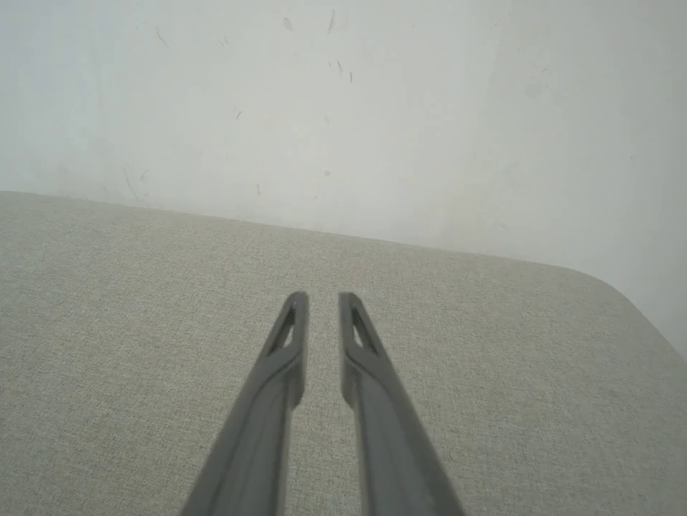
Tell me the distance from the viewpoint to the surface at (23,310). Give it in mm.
297 mm.
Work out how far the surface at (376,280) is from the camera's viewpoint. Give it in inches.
16.0 in.
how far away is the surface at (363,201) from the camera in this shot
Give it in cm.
64.1 cm.
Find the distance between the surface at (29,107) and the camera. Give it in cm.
60.6 cm.
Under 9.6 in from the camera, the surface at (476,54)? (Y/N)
N.
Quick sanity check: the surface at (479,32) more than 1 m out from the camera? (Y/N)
N.
